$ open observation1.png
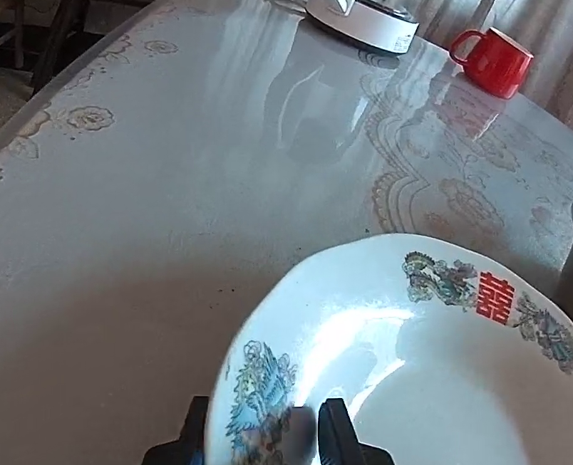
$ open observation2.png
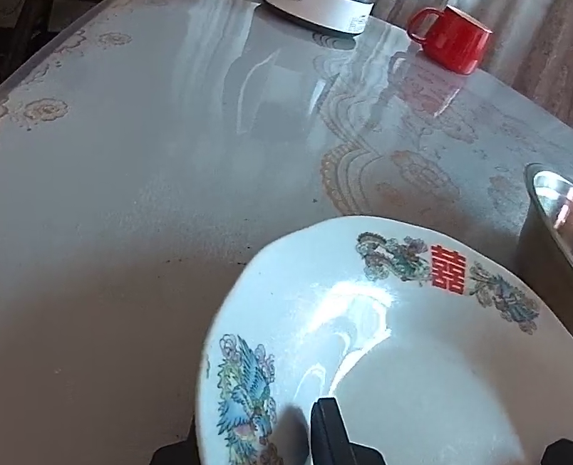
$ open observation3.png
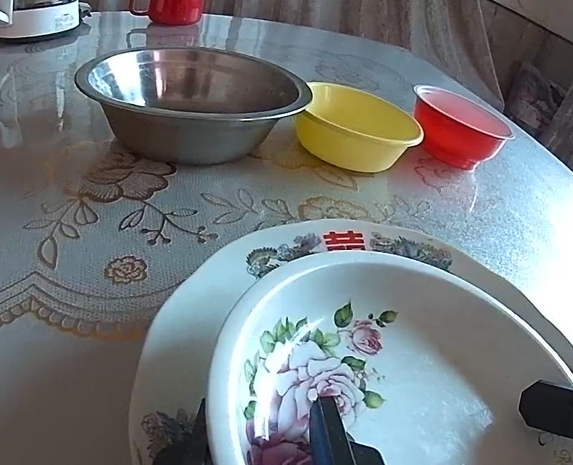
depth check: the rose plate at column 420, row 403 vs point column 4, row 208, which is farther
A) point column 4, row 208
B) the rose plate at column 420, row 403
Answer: A
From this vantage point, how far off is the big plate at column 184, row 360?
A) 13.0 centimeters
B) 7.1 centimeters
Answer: A
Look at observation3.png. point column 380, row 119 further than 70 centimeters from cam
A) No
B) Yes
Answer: A
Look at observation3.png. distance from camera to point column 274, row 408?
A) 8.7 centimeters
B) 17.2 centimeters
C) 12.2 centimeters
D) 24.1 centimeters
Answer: C
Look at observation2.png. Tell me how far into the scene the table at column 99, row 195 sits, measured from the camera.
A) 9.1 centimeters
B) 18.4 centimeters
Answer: B
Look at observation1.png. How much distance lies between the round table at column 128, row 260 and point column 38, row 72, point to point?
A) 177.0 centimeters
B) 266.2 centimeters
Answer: A
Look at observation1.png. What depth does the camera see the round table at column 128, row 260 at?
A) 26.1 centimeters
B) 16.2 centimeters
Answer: B
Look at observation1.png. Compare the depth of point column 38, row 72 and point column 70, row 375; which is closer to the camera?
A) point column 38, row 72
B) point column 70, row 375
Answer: B
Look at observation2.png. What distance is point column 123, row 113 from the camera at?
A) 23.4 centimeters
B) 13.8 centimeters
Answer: A
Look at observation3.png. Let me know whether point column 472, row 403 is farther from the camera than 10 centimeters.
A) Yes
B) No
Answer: A
